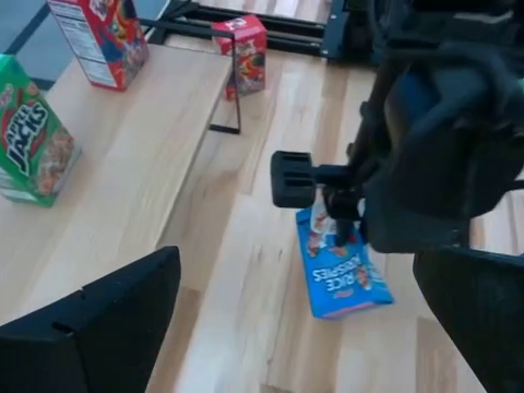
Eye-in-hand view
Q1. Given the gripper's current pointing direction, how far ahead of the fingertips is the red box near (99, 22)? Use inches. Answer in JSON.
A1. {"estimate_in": 11.1}

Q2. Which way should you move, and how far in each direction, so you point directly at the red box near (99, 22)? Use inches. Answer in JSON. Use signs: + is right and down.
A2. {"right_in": -6.7, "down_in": -4.0}

